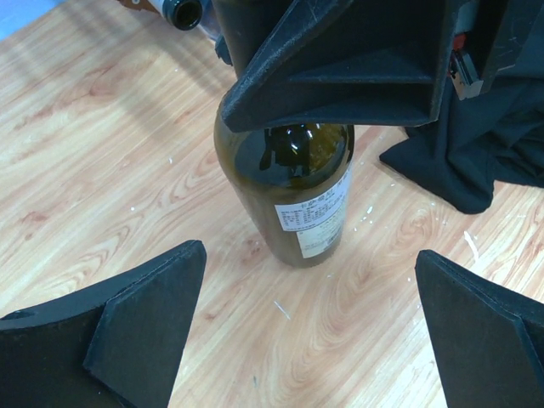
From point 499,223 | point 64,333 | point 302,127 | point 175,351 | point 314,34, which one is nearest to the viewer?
point 64,333

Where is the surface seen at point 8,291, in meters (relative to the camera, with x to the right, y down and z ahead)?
(-0.245, 0.083, 0.368)

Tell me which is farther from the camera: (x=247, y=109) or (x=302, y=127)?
(x=302, y=127)

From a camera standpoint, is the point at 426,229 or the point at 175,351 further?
the point at 426,229

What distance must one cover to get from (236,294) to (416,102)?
26.5 centimetres

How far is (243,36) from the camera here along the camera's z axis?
117mm

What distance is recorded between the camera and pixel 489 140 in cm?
35.8

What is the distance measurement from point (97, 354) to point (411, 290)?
0.31 meters

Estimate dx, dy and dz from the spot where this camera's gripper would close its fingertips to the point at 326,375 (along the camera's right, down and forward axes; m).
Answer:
(0.032, 0.128, 0.164)

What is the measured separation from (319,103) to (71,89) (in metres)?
0.42

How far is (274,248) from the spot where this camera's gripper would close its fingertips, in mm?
137

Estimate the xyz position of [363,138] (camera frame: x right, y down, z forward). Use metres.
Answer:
(0.102, -0.072, 0.401)

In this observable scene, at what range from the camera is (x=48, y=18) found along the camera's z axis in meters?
0.51

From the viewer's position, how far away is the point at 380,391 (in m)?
0.30

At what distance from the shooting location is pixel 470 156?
0.35 meters

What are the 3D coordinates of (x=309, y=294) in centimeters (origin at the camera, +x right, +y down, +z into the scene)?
(3.6, 8.5, 34.1)

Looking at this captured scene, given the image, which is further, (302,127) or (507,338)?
(302,127)

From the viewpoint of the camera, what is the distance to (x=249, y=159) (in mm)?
179

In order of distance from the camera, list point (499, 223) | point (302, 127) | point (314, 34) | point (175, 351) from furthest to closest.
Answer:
point (499, 223) → point (302, 127) → point (175, 351) → point (314, 34)

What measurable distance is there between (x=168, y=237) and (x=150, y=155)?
3.88 inches

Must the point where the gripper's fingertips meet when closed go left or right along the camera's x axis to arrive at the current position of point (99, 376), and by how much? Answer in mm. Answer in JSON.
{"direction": "left", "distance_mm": 52}

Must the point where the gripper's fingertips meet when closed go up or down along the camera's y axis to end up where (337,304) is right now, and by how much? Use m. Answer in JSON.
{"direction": "down", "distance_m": 0.073}

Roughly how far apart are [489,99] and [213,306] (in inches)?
12.80

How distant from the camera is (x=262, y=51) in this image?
0.12m

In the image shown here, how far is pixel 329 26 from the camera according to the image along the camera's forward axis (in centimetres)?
10.2

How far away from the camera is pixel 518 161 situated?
0.36 metres
